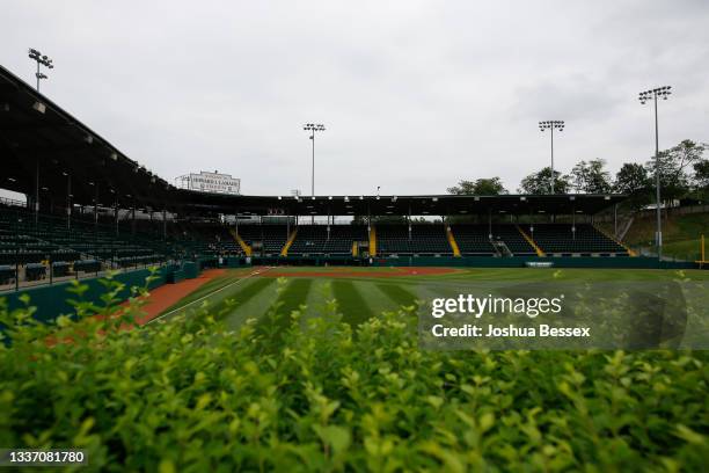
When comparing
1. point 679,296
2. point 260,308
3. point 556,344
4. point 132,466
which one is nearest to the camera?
point 132,466

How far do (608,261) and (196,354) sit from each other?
51496mm

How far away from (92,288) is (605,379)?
53.3ft

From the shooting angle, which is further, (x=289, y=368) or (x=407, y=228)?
(x=407, y=228)

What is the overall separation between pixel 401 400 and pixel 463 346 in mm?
1420

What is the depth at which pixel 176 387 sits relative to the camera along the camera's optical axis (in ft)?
7.98

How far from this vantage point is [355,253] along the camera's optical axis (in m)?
48.8

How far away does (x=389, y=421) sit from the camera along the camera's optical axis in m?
1.79

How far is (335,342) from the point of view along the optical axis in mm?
3277

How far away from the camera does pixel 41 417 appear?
1.97m

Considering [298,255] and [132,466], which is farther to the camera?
[298,255]

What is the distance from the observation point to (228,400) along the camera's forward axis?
203cm

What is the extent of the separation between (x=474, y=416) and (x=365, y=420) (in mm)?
822

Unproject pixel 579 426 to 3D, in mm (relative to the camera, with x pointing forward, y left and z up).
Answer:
(1944, -1341, -1128)

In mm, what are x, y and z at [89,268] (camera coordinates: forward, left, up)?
(14891, 12069, -1453)

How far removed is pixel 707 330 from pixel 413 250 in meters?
44.8

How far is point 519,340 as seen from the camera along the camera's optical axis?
3211 millimetres

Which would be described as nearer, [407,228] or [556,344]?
[556,344]

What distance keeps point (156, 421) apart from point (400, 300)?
12839 millimetres

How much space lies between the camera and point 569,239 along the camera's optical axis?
49719mm

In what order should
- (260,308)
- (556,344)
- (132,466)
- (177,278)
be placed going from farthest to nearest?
(177,278) → (260,308) → (556,344) → (132,466)

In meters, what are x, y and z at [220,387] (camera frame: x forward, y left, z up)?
(2.41, 0.99, -1.12)

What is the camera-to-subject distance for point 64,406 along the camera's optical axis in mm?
1787
